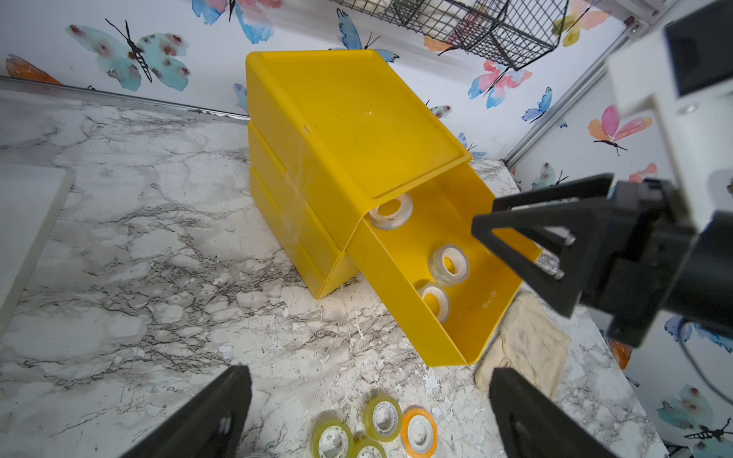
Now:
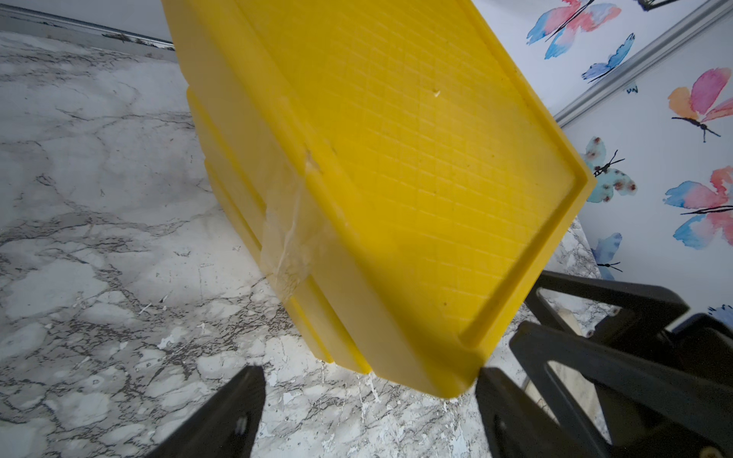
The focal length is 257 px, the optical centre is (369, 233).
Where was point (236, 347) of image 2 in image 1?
[261, 289]
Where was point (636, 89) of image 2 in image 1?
[566, 125]
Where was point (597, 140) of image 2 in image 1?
[546, 164]
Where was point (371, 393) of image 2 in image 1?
[357, 332]
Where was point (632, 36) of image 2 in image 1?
[549, 88]
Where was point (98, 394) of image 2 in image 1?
[177, 306]
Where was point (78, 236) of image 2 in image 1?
[170, 216]
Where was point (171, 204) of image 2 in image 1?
[224, 201]
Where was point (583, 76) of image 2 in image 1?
[523, 118]
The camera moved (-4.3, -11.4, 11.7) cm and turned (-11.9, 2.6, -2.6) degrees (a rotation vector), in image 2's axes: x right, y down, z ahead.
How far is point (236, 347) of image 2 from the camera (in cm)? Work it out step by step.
Match in image 1: (261, 289)
Lens distortion: small, but non-square pixels can throw off triangulation
Depth: about 25.3 cm
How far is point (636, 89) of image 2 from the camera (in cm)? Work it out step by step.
Match in image 1: (566, 125)
Lens distortion: small, but non-square pixels can throw off triangulation
Depth: about 55.7 cm
